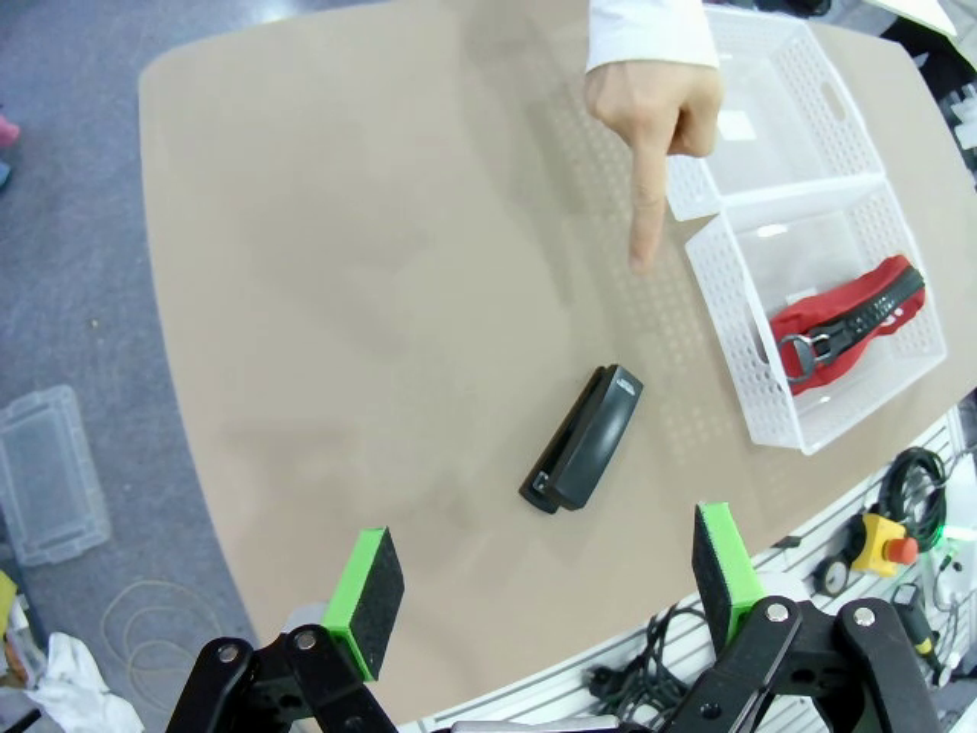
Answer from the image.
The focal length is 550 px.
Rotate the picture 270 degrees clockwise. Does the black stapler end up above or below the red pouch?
Below

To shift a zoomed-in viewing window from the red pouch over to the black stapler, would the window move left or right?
Left

